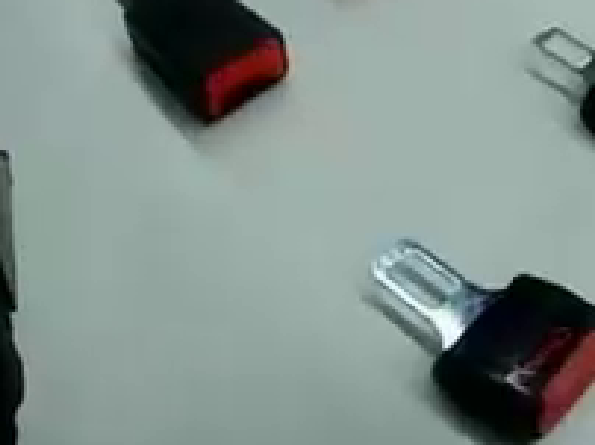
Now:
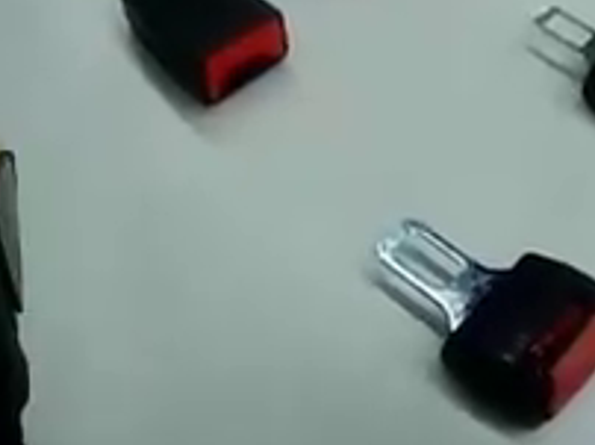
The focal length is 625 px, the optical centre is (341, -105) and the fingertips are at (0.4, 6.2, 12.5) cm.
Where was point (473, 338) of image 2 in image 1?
[465, 356]
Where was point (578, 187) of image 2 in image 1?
[574, 207]
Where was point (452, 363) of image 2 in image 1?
[443, 382]
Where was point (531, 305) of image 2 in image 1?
[523, 325]
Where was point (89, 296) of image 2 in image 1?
[89, 306]
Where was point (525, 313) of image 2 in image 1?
[517, 334]
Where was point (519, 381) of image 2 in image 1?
[510, 400]
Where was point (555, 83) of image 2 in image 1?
[553, 105]
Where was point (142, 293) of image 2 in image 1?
[138, 307]
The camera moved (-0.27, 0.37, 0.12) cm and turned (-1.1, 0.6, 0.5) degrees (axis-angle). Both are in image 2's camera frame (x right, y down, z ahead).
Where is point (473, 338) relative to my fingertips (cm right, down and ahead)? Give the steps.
Match in image 1: (465, 356)
Lens distortion: too large to triangulate
Estimated depth ≈ 15.3 cm
Right of the camera ≈ 4.0 cm
Down from the camera ≈ 13.6 cm
From the fingertips = (right, down, depth) − fingertips = (4.0, 13.6, 15.3) − (0.4, 6.2, 12.5) = (3.6, 7.4, 2.8) cm
Would closing now pinch that exact spot? no
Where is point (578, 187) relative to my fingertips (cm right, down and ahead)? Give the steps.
Match in image 1: (574, 207)
Lens distortion: too large to triangulate
Estimated depth ≈ 23.0 cm
Right of the camera ≈ 10.0 cm
Down from the camera ≈ 12.4 cm
From the fingertips = (right, down, depth) − fingertips = (10.0, 12.4, 23.0) − (0.4, 6.2, 12.5) = (9.6, 6.2, 10.5) cm
Would closing now pinch that exact spot? no
